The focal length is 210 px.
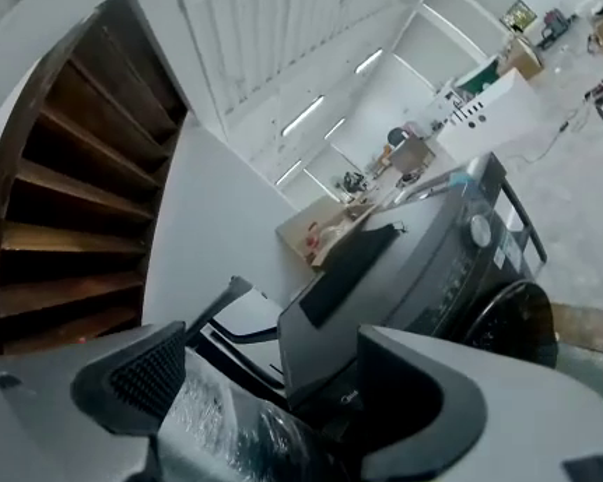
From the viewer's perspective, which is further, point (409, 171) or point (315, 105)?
point (409, 171)

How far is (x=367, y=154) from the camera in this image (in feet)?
19.55

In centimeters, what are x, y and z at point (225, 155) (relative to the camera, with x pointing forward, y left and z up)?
(169.0, 65.2, 75.4)

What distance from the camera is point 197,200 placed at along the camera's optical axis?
159.2cm

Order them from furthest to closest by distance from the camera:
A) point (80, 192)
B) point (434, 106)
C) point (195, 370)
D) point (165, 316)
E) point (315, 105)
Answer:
point (434, 106)
point (315, 105)
point (165, 316)
point (80, 192)
point (195, 370)

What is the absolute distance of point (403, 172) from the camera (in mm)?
5009

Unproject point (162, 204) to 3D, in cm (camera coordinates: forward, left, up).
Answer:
(150.2, 113.9, 29.6)

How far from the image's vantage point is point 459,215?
0.38 meters

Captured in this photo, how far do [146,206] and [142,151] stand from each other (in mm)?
461

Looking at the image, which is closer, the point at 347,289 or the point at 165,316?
the point at 347,289

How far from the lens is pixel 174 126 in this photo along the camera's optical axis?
144.8 cm

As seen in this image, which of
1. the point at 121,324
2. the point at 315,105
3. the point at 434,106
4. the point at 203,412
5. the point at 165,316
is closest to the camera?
the point at 203,412

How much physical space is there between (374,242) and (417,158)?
191.91 inches

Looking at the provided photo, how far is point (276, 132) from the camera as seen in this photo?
3.84 metres

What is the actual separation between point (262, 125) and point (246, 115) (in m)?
0.97

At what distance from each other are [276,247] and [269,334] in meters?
0.78

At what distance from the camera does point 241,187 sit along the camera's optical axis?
170.2 centimetres

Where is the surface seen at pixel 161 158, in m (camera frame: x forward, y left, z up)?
(1.429, 1.138, 0.681)

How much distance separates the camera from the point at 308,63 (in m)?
2.54

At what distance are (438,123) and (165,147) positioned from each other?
616.3 cm

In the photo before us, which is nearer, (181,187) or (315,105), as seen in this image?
(181,187)

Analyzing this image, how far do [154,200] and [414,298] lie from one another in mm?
1844

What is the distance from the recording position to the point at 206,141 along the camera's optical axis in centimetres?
165.2
